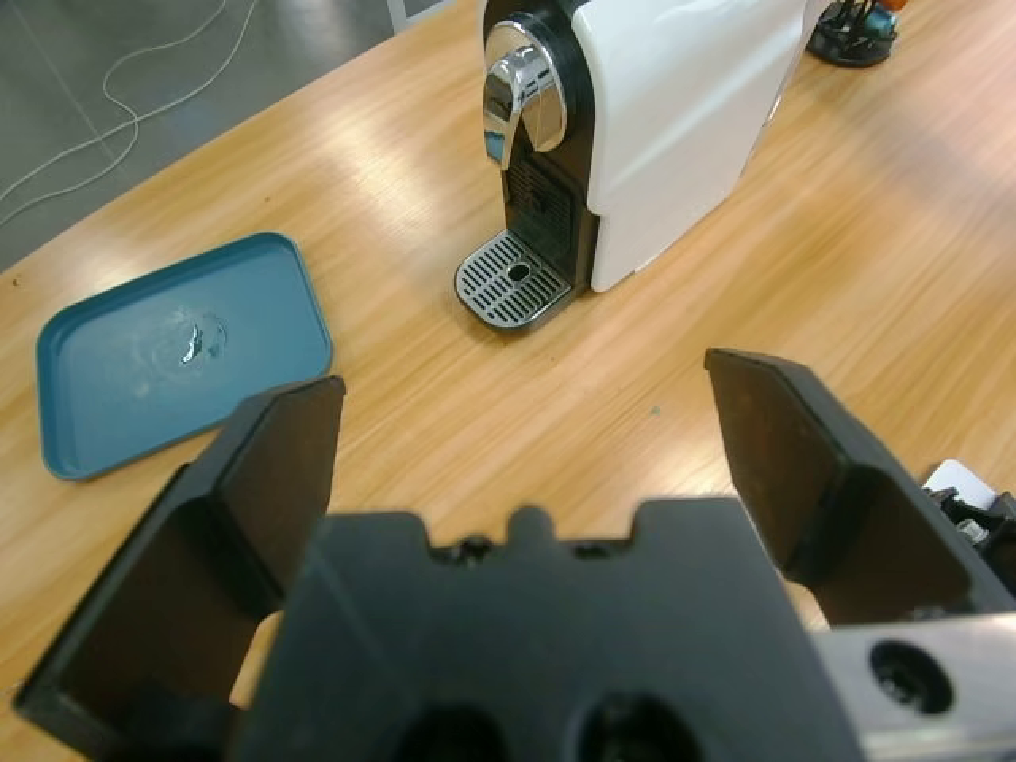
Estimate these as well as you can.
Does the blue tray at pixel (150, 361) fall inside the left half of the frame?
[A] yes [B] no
A
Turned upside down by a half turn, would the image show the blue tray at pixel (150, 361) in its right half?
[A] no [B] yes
B
